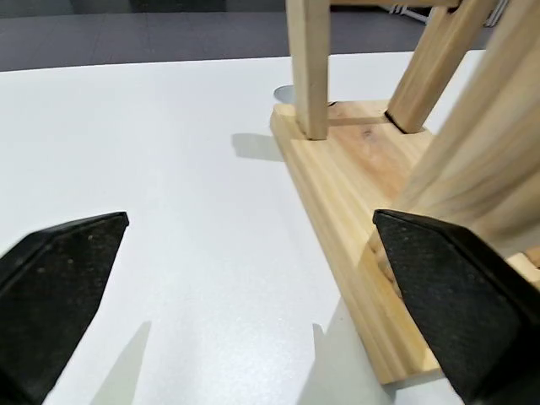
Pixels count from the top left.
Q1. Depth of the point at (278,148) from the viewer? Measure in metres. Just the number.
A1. 0.278

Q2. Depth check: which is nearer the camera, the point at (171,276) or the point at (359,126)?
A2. point at (171,276)

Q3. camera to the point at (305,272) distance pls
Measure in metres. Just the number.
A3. 0.173

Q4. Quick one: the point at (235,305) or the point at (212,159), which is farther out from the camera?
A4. point at (212,159)

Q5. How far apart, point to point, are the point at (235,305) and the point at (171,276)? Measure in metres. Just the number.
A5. 0.046

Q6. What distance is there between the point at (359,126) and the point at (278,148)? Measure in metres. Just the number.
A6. 0.087

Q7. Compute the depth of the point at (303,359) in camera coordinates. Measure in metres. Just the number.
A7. 0.137

